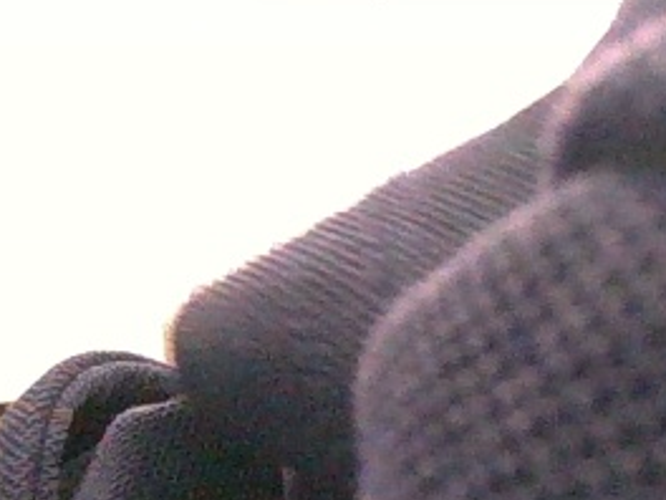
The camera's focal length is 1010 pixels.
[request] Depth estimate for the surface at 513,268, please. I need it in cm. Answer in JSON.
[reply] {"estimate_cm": 5.8}
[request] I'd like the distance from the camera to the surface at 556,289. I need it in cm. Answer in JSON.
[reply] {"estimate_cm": 5.6}
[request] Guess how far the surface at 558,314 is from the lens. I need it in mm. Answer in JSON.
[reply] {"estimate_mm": 55}
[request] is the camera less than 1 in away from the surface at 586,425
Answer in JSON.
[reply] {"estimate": false}
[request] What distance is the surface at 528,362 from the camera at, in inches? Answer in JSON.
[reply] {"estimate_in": 2.2}
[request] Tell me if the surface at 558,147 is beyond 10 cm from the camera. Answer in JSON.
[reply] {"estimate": false}
